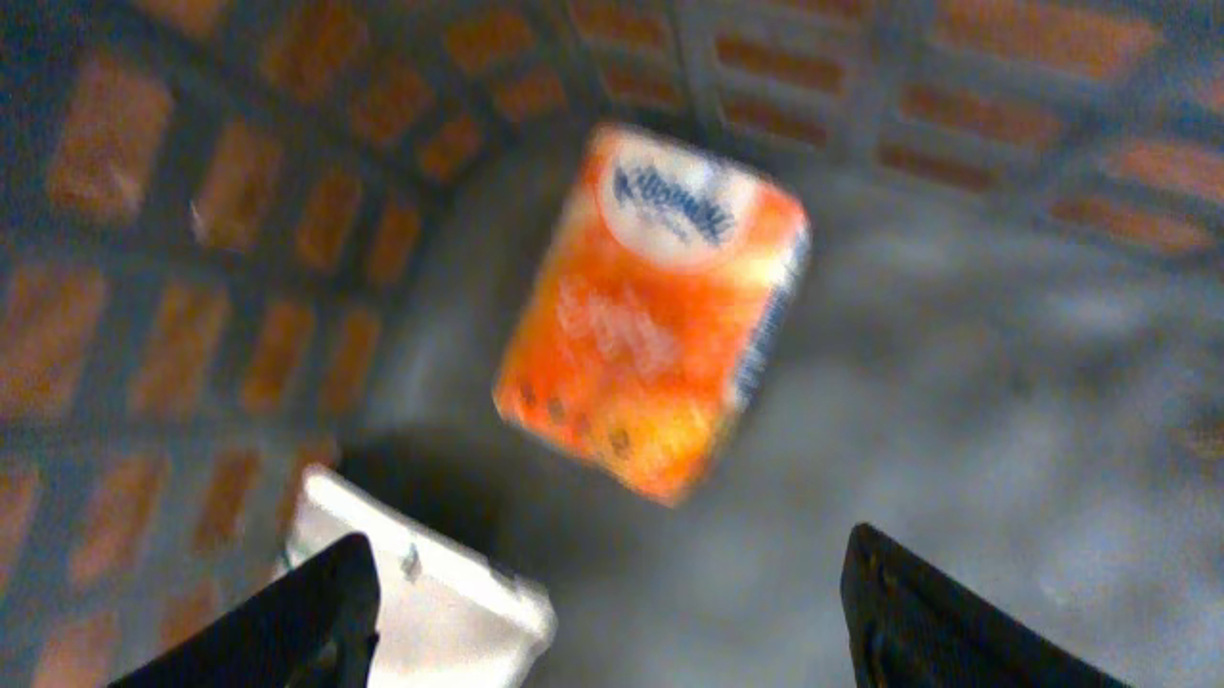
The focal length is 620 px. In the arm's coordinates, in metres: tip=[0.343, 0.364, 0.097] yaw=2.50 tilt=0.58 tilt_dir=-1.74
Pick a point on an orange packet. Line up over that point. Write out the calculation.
Orange packet: at (674, 264)
Going straight down, the gripper lands at: (683, 490)
Offset right in the picture ~ 0.001 m
Offset up in the picture ~ 0.053 m
Picture right, in the arm's axes = (cos(yaw), sin(yaw)) = (cos(2.50), sin(2.50)) = (-0.801, 0.598)
Picture up, in the arm's axes = (-sin(yaw), cos(yaw)) = (-0.598, -0.801)
Move = offset right * picture right + offset up * picture up = 0.001 * (-0.801, 0.598) + 0.053 * (-0.598, -0.801) = (-0.032, -0.042) m
Goal = tip + move = (0.343, 0.364) + (-0.032, -0.042) = (0.311, 0.322) m
Distance to move = sqrt((-0.032)**2 + (-0.042)**2) = 0.053 m
Lined up to begin with (within 0.02 m)? 0.053 >= 0.02, so no
